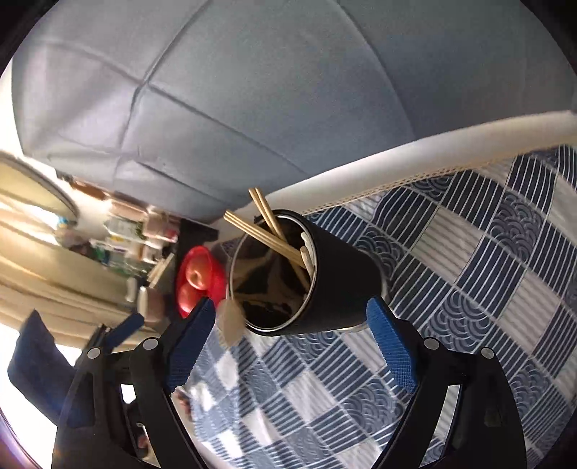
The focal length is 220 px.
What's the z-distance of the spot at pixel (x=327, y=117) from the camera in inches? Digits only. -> 9.7
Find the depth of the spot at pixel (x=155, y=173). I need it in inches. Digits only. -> 14.5
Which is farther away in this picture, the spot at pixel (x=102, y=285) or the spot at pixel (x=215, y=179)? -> spot at pixel (x=102, y=285)
